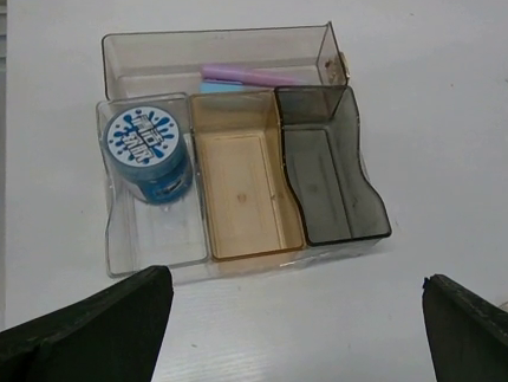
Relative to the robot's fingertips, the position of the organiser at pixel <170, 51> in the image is higher.
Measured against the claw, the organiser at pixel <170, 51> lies left.
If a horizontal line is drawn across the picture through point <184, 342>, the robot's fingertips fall above it.
